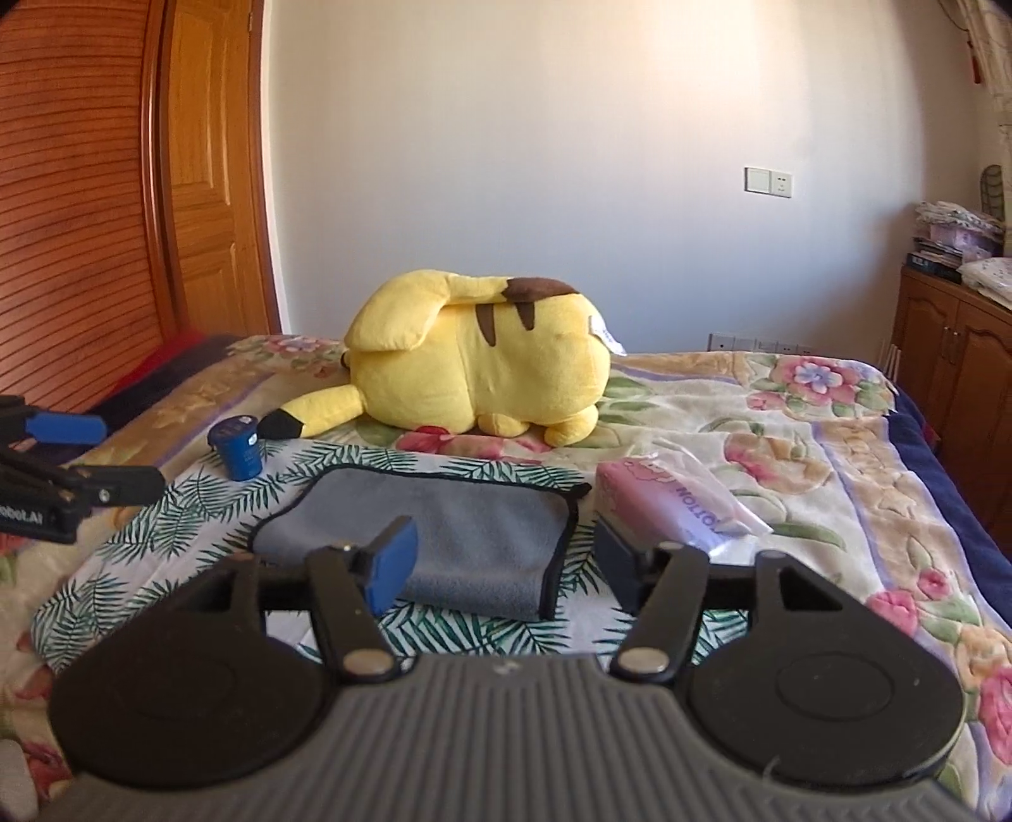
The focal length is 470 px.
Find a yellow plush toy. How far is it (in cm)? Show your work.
Location: (500, 355)
Edges: (438, 425), (442, 272)
Size in the image = sqrt((442 - 438)**2 + (425 - 272)**2) = 153 px
Physical size ~ 21.0 cm
Depth = focal length * physical size / size in the image = 470 * 21.0 / 153 = 64.5 cm
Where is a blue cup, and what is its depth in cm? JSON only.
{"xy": [233, 437], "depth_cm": 47.6}
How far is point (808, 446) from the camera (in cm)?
56.6
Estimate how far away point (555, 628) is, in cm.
32.7
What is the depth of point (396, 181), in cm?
147.6
